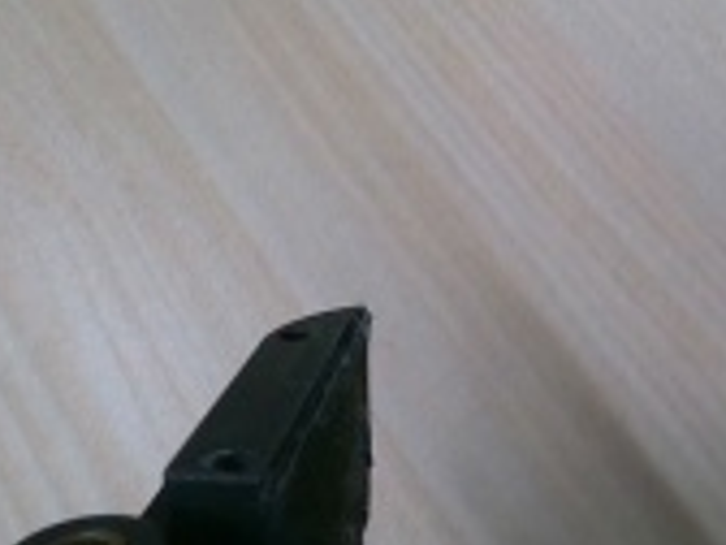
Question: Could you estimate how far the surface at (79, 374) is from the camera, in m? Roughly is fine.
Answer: 0.15 m.

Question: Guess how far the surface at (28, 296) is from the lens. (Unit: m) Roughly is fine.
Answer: 0.16 m.

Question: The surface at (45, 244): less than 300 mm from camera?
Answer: Yep.

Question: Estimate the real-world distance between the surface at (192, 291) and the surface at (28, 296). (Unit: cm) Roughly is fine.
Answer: 3 cm.

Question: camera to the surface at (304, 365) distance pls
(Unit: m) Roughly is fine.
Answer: 0.09 m.

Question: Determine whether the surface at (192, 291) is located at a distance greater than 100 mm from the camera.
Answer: Yep.

